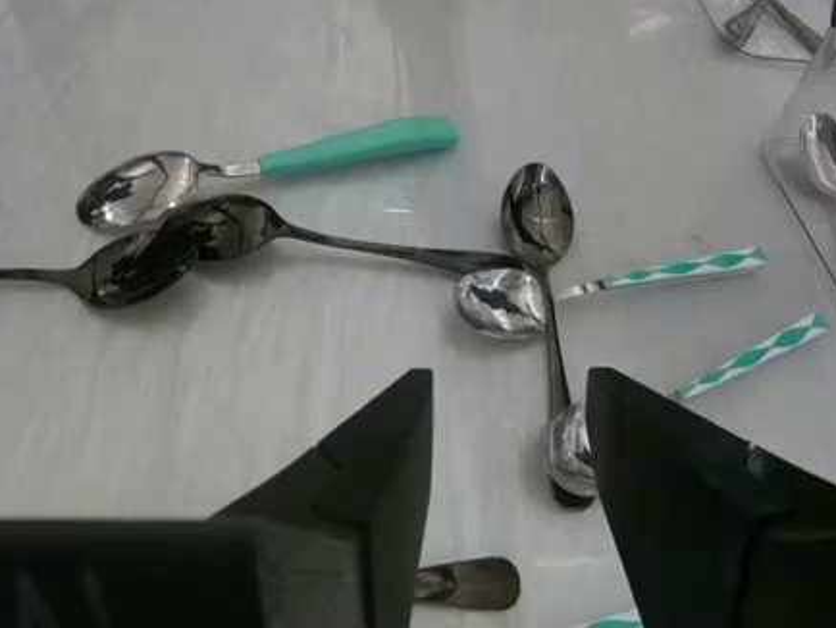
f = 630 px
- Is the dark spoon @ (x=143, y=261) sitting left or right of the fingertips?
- left
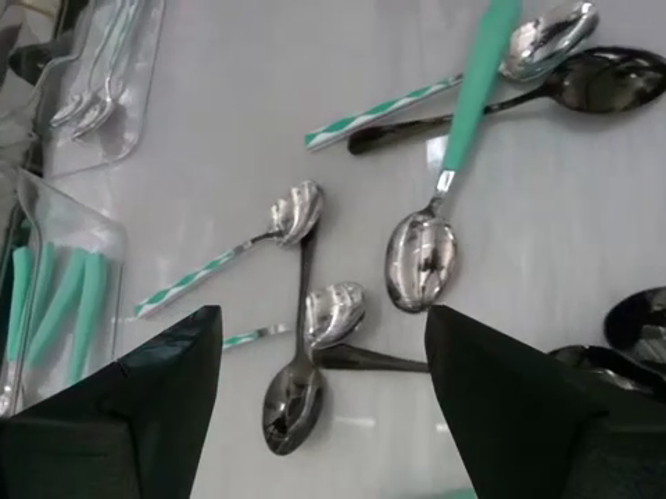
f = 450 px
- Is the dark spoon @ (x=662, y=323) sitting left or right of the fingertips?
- right
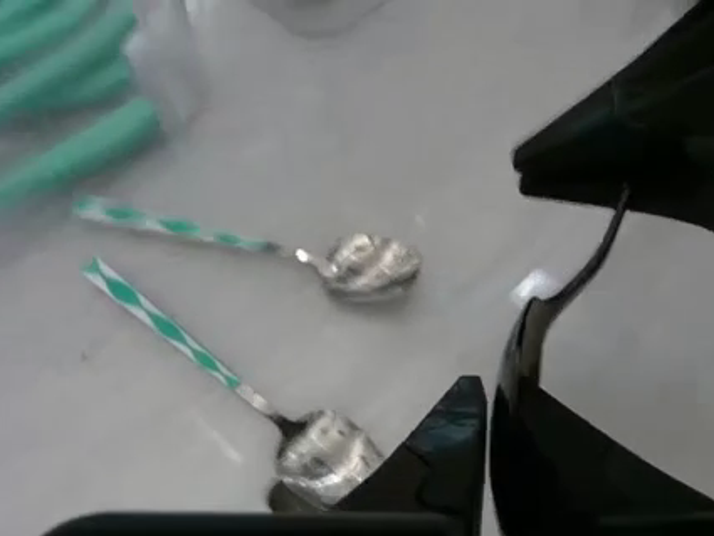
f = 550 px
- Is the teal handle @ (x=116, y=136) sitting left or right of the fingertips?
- left
